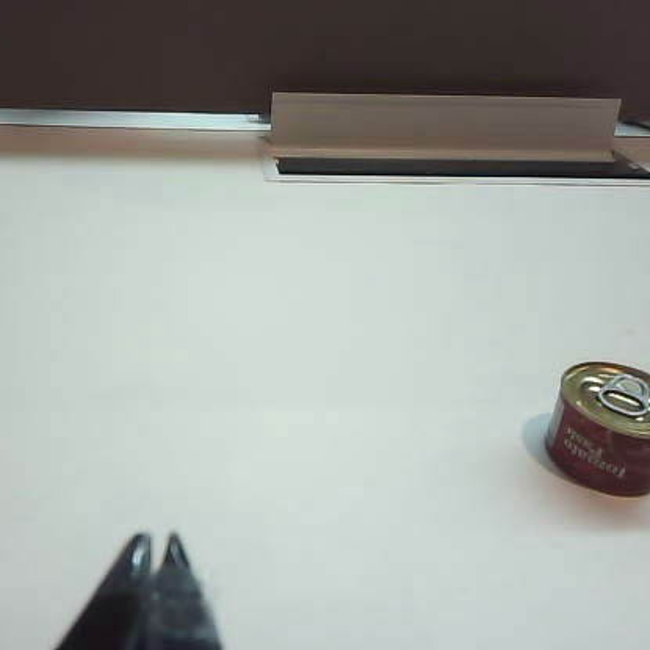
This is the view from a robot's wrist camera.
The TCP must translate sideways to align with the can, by 0.182 m right.
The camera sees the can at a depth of 0.318 m.
